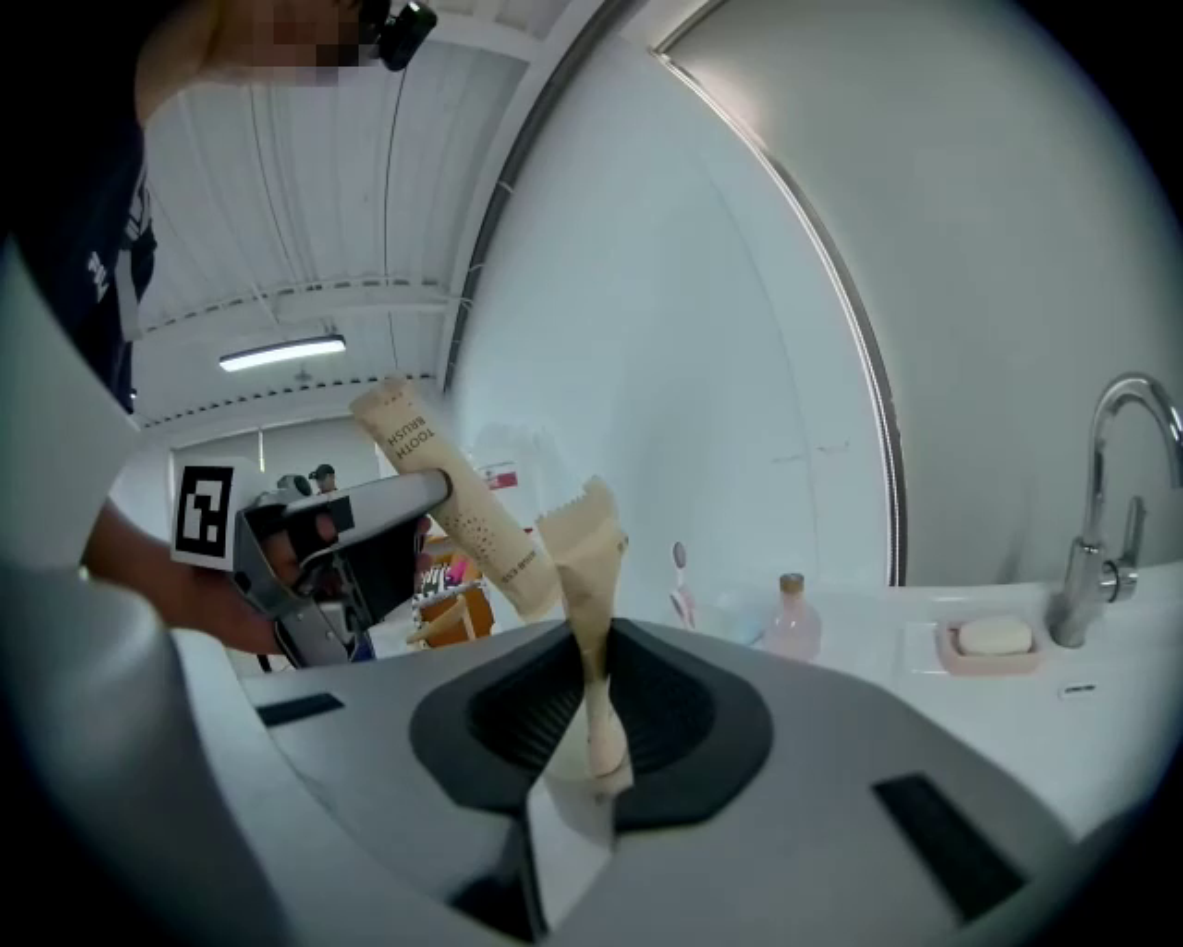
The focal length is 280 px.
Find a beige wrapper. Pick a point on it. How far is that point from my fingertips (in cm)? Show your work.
Where the fingertips would meet: at (577, 607), depth ≈ 10.7 cm
Beige wrapper: at (392, 413), depth ≈ 17.1 cm
Ahead = object depth − fingertip depth = 17.1 − 10.7 = 6.4 cm
Right of the fingertips ≈ -13.7 cm
Down from the fingertips ≈ -9.8 cm
Distance = √(ahead² + right² + down²) = √(6.4² + (-13.7)² + (-9.8)²) = 18.0 cm
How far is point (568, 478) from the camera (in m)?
0.963
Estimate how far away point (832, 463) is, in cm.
31.3
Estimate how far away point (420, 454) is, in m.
0.177
